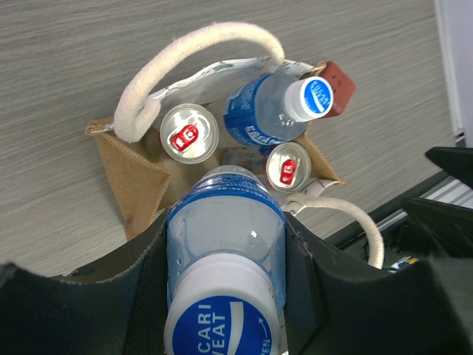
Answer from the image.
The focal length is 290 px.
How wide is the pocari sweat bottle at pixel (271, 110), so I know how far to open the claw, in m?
I'd say 0.058 m.

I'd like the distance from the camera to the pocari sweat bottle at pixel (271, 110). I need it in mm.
The camera is 234 mm from the pocari sweat bottle at pixel (271, 110).

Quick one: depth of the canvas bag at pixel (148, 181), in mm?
It's about 250 mm away.

